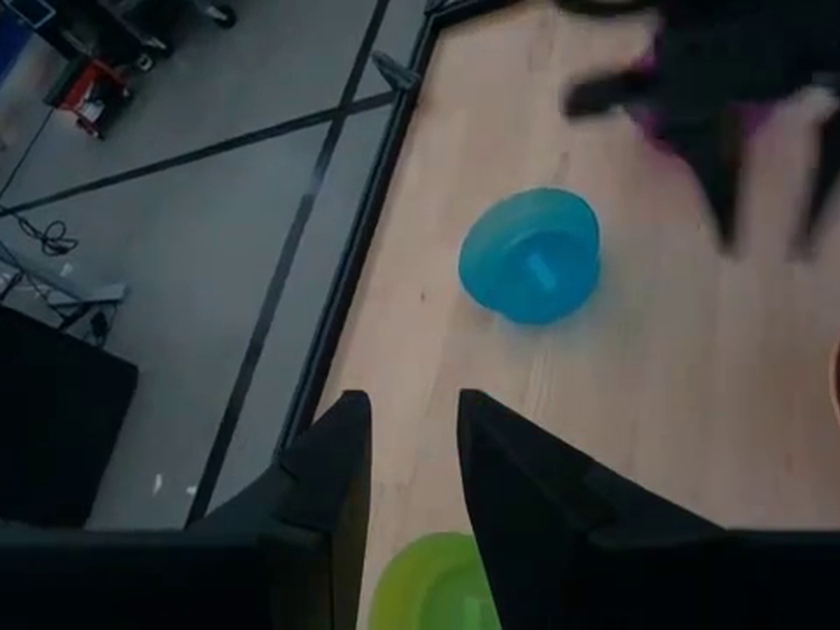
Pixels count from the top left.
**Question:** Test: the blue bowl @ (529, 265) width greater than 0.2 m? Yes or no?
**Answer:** No

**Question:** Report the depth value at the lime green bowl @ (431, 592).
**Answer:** The camera is 0.416 m from the lime green bowl @ (431, 592).

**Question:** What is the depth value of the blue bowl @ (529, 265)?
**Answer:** It's roughly 0.500 m from the lens.

